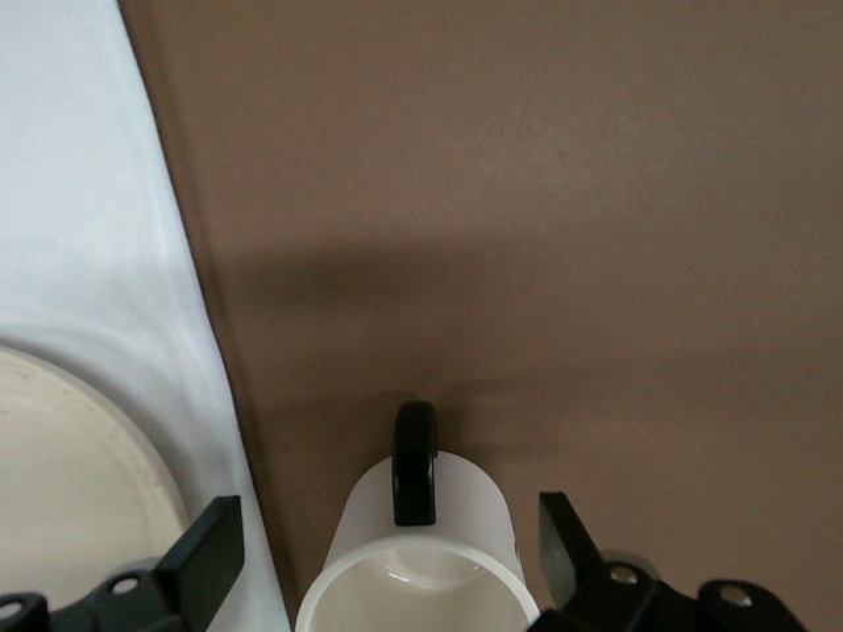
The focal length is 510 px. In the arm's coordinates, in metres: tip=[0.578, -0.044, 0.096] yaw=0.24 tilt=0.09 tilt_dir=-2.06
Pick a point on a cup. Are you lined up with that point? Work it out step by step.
Cup: pixel (461, 573)
Where the gripper would land: (400, 458)
Gap right in the picture ~ 0.024 m
Gap up in the picture ~ -0.095 m
Picture right, in the arm's axes = (cos(yaw), sin(yaw)) = (cos(0.24), sin(0.24)) = (0.971, 0.238)
Picture up, in the arm's axes = (-sin(yaw), cos(yaw)) = (-0.238, 0.971)
Move = gap right * picture right + gap up * picture up = 0.024 * (0.971, 0.238) + (-0.095) * (-0.238, 0.971) = (0.046, -0.087) m
Target = tip + move = (0.578, -0.044) + (0.046, -0.087) = (0.624, -0.131) m
Length of the move = sqrt(0.046**2 + (-0.087)**2) = 0.098 m
Lined up (within 0.02 m)? 0.098 >= 0.02, so no
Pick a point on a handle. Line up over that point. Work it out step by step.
Handle: pixel (414, 448)
Where the gripper would land: (400, 458)
Gap right in the picture ~ 0.005 m
Gap up in the picture ~ 0.003 m
Picture right, in the arm's axes = (cos(yaw), sin(yaw)) = (cos(0.24), sin(0.24)) = (0.971, 0.238)
Picture up, in the arm's axes = (-sin(yaw), cos(yaw)) = (-0.238, 0.971)
Move = gap right * picture right + gap up * picture up = 0.005 * (0.971, 0.238) + 0.003 * (-0.238, 0.971) = (0.004, 0.004) m
Target = tip + move = (0.578, -0.044) + (0.004, 0.004) = (0.582, -0.040) m
Length of the move = sqrt(0.004**2 + 0.004**2) = 0.006 m
Lined up before the move (within 0.02 m)? 0.006 < 0.02, so yes
